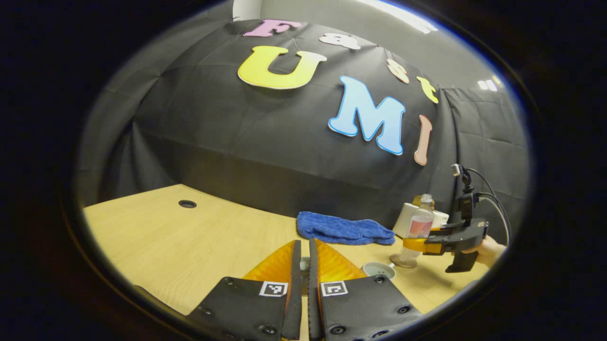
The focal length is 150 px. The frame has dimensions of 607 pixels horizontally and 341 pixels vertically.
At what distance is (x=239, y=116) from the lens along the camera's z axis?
1.554ft

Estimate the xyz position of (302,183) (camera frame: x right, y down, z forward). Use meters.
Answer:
(-0.004, 0.033, 0.543)

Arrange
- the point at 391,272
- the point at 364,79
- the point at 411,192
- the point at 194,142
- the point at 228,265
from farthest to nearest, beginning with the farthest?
the point at 411,192 → the point at 364,79 → the point at 194,142 → the point at 228,265 → the point at 391,272

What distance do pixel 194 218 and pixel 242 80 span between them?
1.878 feet

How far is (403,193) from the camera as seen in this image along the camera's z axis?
62.2cm

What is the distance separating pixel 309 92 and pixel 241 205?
564 mm

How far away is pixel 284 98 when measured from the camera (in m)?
0.501

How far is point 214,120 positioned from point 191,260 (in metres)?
0.511

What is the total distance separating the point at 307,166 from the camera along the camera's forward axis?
0.539 metres

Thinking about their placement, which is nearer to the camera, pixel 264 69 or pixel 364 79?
pixel 264 69

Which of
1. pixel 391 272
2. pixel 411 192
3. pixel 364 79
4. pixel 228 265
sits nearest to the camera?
pixel 391 272

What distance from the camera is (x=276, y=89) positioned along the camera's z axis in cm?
48.7

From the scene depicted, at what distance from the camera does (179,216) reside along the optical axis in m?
0.267

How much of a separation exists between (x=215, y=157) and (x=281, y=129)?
0.269m

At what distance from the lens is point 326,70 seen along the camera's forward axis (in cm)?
52.3

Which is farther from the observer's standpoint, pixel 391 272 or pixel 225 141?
pixel 225 141

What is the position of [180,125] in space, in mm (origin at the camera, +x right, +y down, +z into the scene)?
(-499, -231, 430)

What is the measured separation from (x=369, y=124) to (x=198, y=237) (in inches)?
28.03

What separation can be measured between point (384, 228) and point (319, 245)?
0.537 m

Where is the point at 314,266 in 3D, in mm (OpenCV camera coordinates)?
(8, 71, 86)

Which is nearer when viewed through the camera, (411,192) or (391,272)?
(391,272)

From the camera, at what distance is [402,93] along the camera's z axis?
595 millimetres

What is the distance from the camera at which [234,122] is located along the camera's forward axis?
1.552ft
